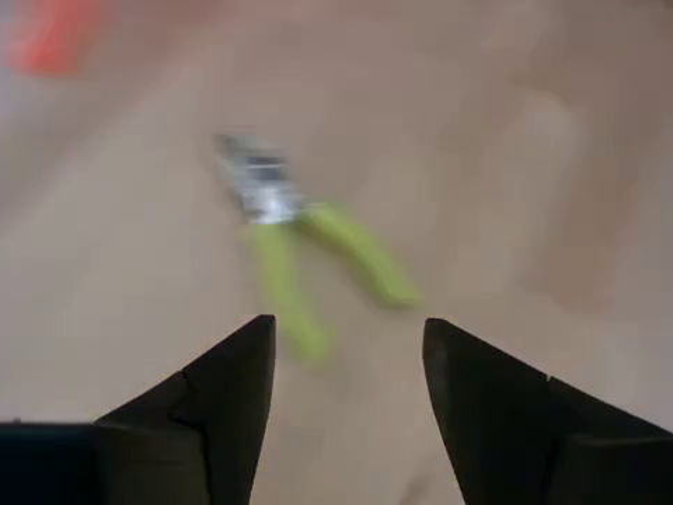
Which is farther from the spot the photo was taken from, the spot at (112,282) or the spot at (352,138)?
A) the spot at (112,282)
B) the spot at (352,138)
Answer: B
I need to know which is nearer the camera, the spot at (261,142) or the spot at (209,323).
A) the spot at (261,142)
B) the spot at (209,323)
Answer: B
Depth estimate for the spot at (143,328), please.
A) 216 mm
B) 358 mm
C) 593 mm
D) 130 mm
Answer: A
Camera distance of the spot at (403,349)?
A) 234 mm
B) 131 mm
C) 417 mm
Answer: A
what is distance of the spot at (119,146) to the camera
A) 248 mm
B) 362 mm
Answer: A
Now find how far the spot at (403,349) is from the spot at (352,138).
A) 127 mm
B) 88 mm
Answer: A
